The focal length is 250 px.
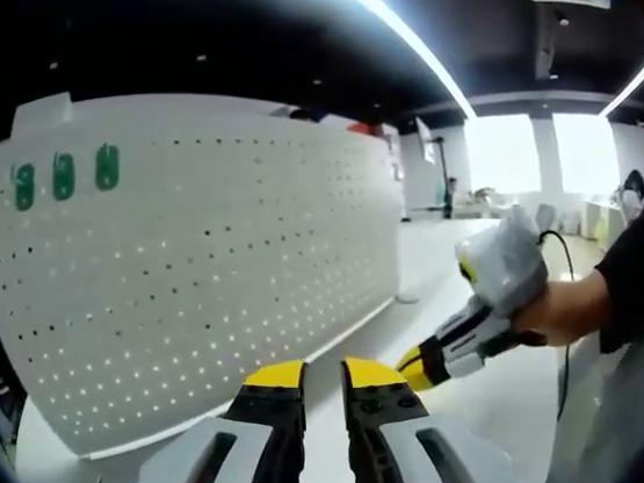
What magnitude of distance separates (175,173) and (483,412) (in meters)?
0.43

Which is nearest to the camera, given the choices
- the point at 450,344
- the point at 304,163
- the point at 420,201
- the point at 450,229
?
the point at 450,344

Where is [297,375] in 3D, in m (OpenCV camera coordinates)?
(-0.010, 0.055, 0.091)

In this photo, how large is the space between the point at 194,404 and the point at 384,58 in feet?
11.78

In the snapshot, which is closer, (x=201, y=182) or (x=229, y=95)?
(x=201, y=182)

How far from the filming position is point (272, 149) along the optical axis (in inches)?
11.95

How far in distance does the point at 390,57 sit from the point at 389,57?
0.02 m

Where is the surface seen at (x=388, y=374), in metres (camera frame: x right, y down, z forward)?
(0.025, 0.050, 0.082)

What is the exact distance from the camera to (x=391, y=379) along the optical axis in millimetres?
77

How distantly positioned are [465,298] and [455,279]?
0.13 meters

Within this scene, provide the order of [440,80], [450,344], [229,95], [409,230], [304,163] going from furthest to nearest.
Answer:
[440,80] > [229,95] > [409,230] > [304,163] > [450,344]

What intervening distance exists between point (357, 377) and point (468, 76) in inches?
174.74

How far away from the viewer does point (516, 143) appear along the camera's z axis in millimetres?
3544

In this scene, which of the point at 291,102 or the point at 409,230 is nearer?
the point at 409,230

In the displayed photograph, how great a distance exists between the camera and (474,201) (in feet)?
9.72

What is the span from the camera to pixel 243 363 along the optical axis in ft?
0.92

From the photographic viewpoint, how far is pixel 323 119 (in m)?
3.69

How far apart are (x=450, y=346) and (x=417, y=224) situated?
1562 mm

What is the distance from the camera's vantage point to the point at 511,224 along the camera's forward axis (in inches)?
5.56

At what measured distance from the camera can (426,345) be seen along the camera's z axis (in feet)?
0.70

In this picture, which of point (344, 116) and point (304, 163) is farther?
point (344, 116)

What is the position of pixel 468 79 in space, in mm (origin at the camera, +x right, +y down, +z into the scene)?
(2400, -2661, 2865)

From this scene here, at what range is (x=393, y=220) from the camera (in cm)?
53.8
